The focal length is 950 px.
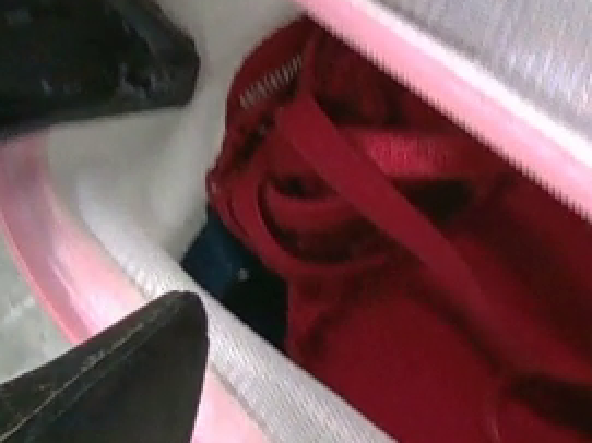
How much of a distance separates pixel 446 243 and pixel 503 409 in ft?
0.107

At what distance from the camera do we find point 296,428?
16.5 cm

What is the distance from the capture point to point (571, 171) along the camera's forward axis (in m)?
0.134

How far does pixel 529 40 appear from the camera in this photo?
14.6 cm

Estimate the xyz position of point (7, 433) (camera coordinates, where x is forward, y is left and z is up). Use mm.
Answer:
(94, 26, -20)

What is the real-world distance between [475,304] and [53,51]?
0.282ft

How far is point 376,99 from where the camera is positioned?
6.71 inches

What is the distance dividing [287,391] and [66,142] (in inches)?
2.54

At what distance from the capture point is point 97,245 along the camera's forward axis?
0.183 meters

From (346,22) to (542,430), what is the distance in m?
0.081

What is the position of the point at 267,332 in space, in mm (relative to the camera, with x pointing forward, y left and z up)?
(183, 5, -21)

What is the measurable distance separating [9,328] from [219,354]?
0.127m

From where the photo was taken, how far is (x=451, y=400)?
0.570 feet

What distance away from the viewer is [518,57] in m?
0.146

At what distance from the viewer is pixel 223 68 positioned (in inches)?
7.39

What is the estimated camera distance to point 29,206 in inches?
7.37

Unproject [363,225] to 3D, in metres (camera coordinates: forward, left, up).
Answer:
(0.173, -0.013, -0.001)

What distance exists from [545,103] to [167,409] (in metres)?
0.071
